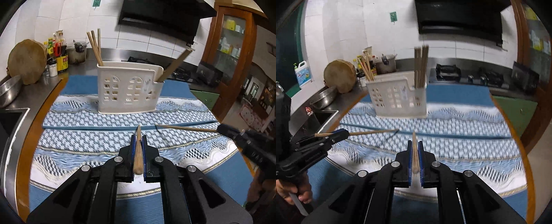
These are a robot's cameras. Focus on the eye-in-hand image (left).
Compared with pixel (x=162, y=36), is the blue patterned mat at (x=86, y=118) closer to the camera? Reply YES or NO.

YES

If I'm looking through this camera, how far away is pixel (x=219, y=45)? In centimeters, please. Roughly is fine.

~92 cm

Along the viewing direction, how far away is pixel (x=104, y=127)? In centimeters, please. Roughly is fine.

~27 cm

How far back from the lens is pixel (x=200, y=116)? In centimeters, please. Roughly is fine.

~40 cm

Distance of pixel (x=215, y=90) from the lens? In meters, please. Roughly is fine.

~1.01 m

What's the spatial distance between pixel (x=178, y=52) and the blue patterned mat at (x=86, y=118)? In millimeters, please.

~1289 mm

